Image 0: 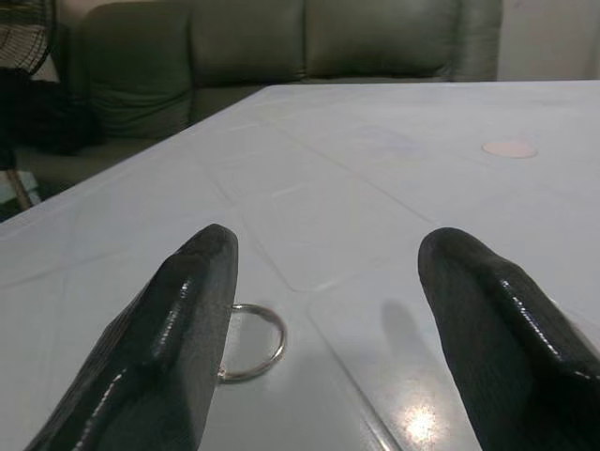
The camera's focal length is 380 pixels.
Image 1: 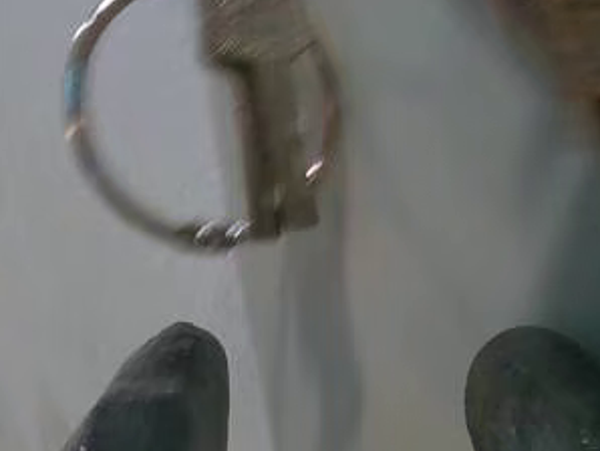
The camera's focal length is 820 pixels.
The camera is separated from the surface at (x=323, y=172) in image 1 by 120 millimetres.
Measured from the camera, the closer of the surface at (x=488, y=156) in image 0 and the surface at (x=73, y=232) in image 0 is the surface at (x=73, y=232) in image 0.
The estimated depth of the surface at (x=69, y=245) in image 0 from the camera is 235 millimetres.
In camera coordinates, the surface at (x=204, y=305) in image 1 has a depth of 169 millimetres.
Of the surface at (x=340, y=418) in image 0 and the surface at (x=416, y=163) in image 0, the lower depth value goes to the surface at (x=340, y=418) in image 0.
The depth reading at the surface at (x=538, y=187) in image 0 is 268 millimetres.
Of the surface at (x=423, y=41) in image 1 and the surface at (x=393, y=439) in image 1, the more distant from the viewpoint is the surface at (x=393, y=439) in image 1.
